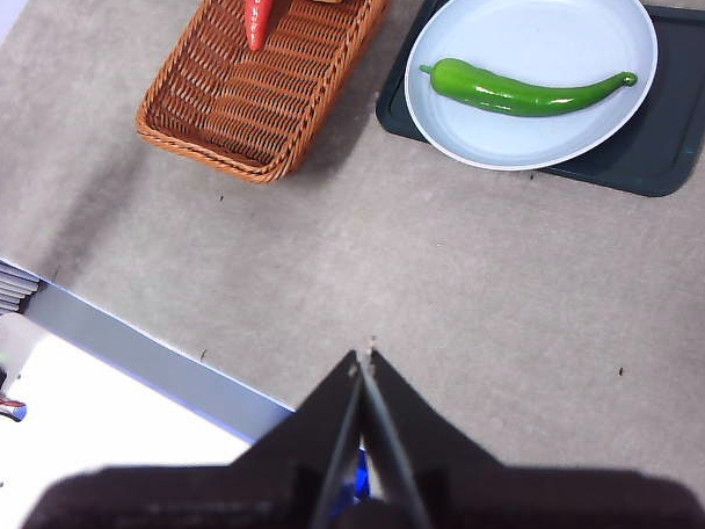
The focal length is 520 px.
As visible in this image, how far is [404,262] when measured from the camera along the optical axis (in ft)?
1.474

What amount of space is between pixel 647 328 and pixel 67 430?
52.1cm

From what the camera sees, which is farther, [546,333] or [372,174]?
[372,174]

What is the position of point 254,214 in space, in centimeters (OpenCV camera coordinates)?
(-9.7, -5.0, 51.9)

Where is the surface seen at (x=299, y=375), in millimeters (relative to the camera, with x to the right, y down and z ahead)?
(-45, 95, 450)

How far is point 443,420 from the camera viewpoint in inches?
3.70

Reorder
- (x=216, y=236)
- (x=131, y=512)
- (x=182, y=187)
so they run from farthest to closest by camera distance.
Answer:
(x=182, y=187)
(x=216, y=236)
(x=131, y=512)

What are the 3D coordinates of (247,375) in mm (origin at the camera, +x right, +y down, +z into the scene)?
(-93, 98, 467)

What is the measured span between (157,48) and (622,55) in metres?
0.515

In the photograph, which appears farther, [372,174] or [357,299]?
[372,174]

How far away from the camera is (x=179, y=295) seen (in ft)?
1.703

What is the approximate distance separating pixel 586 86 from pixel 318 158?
243 millimetres

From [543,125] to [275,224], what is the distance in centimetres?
25.7

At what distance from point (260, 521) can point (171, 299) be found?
49.6 centimetres

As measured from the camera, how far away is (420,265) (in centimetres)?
44.3

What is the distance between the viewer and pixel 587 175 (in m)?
0.412

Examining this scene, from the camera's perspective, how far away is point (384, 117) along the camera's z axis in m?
0.493

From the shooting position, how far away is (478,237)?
433 millimetres

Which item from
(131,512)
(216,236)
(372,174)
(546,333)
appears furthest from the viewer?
(216,236)

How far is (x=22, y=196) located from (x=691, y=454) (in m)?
0.720

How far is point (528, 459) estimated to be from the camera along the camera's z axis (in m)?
0.370

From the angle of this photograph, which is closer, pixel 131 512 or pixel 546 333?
pixel 131 512

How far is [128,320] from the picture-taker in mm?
529
